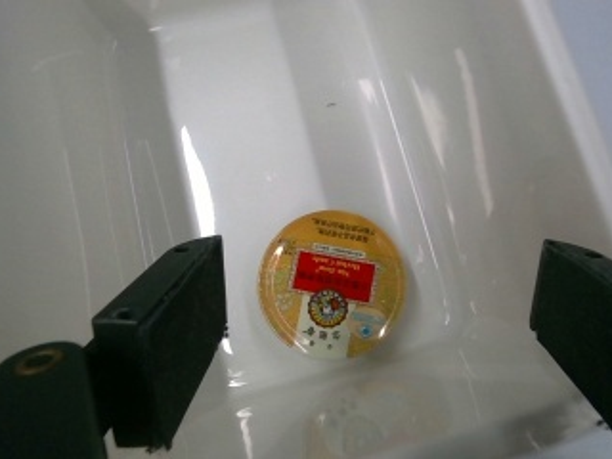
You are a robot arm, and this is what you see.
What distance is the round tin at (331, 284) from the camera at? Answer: 0.208 m.
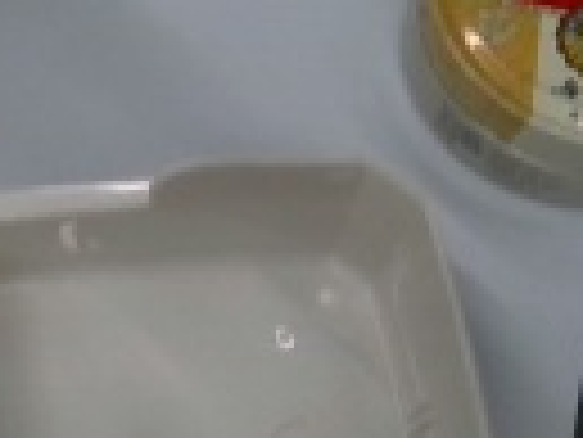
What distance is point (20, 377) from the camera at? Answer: 0.176 m.
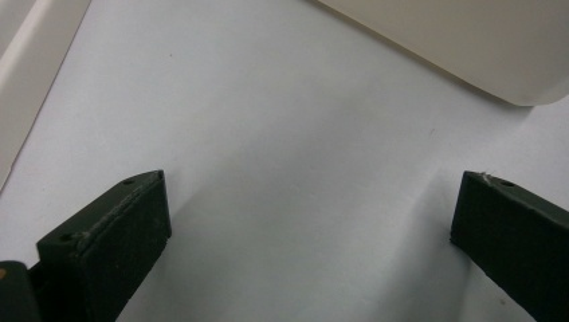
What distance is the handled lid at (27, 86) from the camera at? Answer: 0.111 m.
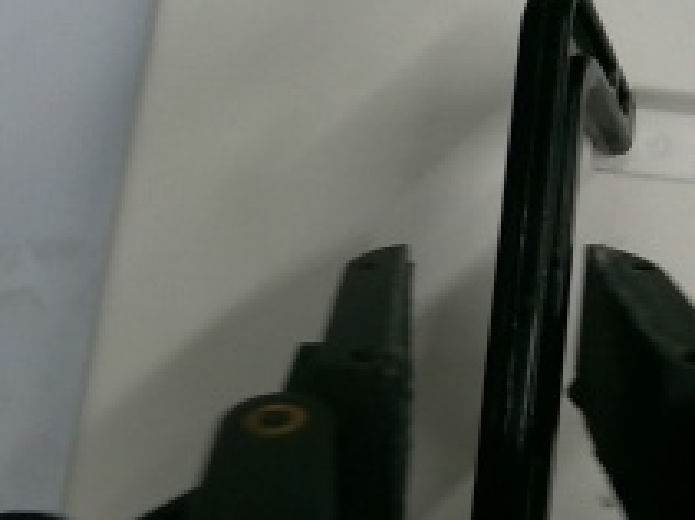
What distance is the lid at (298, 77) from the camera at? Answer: 0.132 m.
